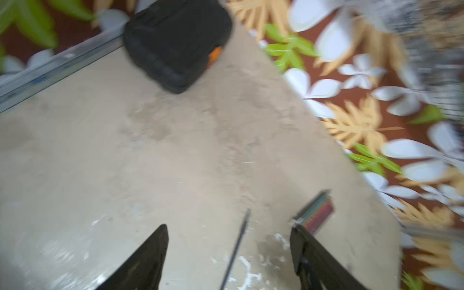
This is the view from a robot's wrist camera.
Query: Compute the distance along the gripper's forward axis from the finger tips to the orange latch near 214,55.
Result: The orange latch near 214,55 is 35.8 cm ahead.
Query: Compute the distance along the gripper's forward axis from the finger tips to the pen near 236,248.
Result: The pen near 236,248 is 15.7 cm ahead.
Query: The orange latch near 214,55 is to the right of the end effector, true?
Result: Nope
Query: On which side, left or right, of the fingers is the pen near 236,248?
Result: right
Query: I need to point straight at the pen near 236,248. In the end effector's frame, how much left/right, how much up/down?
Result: The gripper should go 1.2 cm to the right and 26.1 cm down.
